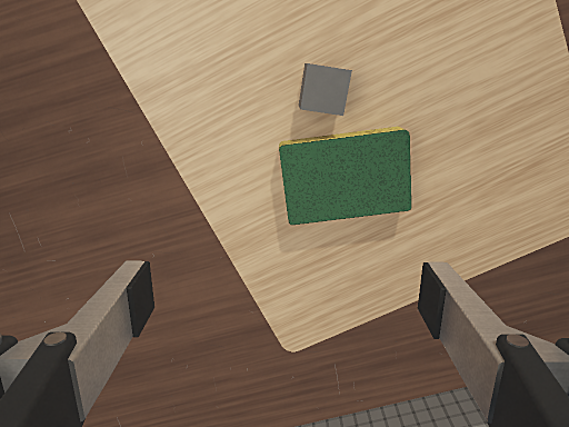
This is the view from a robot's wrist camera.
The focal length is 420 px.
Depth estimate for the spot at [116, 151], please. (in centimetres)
32.9 cm

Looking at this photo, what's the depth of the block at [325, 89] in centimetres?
28.7 cm

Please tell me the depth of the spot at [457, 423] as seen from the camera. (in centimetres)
60.6 cm

